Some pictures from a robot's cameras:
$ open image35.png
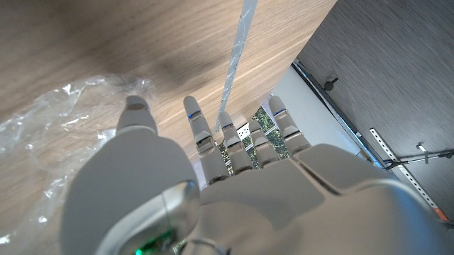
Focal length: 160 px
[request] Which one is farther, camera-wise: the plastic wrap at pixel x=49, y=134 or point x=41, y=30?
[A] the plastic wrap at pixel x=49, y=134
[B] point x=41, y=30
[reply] A
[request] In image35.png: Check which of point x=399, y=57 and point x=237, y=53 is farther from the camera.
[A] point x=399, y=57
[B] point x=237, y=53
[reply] A
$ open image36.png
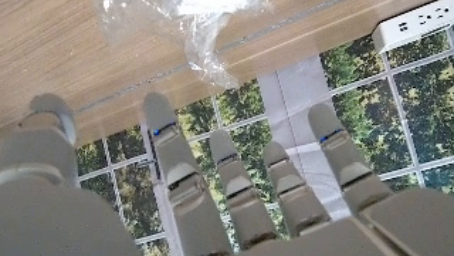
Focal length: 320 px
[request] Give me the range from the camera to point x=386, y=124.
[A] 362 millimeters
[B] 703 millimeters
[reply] B
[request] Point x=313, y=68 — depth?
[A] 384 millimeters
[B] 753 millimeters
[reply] B
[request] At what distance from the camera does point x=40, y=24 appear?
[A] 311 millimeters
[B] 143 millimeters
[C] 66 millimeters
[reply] A
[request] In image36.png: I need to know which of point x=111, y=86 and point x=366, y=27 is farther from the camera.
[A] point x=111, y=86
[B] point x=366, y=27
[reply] B
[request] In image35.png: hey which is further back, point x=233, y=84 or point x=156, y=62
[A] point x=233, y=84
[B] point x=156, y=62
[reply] A
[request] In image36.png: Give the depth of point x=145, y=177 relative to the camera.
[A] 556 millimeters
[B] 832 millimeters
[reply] B
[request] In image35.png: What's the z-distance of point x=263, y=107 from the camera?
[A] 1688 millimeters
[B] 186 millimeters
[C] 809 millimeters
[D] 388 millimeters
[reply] C
